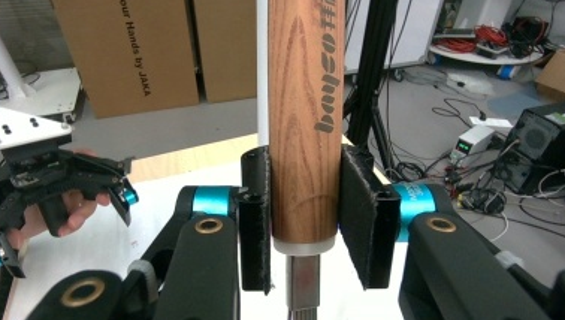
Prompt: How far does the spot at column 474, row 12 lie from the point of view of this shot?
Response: 2.42 meters

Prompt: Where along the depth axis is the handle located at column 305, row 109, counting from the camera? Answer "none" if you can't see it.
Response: 0.09 meters

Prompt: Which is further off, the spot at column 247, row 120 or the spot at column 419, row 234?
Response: the spot at column 247, row 120

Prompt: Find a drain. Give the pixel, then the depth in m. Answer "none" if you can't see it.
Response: none

